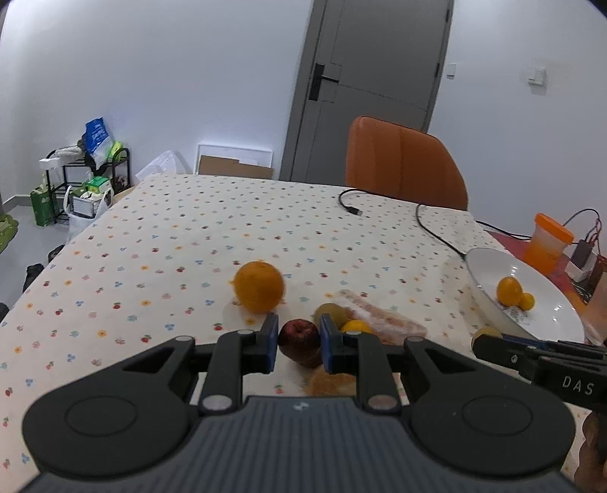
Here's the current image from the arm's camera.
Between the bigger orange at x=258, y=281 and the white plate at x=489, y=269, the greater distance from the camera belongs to the white plate.
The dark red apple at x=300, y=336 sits 123 millimeters from the camera.
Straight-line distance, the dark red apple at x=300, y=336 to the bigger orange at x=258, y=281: 96 millimeters.
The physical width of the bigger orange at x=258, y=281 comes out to 40 millimeters.
